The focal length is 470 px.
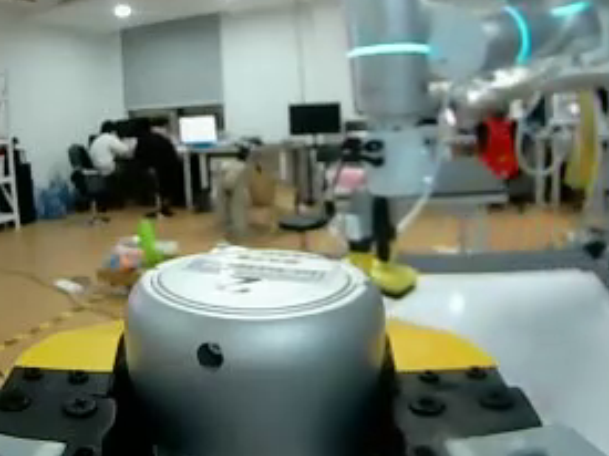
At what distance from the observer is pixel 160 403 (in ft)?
0.274

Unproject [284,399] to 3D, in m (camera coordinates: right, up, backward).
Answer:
(-0.003, -0.031, -0.079)

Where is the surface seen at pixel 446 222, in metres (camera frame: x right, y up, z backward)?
(1.200, 0.013, -3.882)

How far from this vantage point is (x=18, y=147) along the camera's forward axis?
4.597 m

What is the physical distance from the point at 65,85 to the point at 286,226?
3.944 m

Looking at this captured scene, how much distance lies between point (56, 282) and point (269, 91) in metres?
3.318

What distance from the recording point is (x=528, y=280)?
0.724 metres

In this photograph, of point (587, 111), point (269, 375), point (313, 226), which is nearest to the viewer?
point (269, 375)

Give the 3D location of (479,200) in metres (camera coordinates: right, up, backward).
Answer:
(0.628, 0.078, -1.611)

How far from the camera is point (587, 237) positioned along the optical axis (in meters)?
2.153

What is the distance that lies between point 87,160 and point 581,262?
18.299 feet

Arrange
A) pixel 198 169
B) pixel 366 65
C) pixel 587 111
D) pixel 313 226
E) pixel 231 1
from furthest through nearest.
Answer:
pixel 198 169, pixel 231 1, pixel 587 111, pixel 313 226, pixel 366 65

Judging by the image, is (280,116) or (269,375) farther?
(280,116)

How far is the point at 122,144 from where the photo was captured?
5.187 m

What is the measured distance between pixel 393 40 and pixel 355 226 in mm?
229

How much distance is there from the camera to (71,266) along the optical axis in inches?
130.62

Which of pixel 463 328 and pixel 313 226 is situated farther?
pixel 313 226

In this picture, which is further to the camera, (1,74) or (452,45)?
(1,74)

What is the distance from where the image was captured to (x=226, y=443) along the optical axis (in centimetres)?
8.0

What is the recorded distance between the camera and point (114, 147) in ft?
16.928

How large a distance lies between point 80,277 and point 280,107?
10.229 ft

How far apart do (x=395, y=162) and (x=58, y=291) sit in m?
2.875

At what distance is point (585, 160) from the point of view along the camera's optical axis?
151.36 inches
